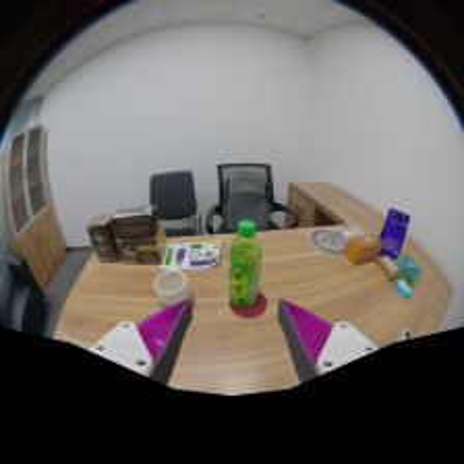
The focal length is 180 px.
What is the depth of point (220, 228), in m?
1.30
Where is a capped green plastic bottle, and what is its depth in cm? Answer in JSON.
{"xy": [247, 264], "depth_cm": 33.1}
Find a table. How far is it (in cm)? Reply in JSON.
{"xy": [311, 280], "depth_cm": 45.7}
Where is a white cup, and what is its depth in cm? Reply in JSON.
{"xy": [170, 286], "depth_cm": 40.0}
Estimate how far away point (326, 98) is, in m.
1.17
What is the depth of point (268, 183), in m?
1.30
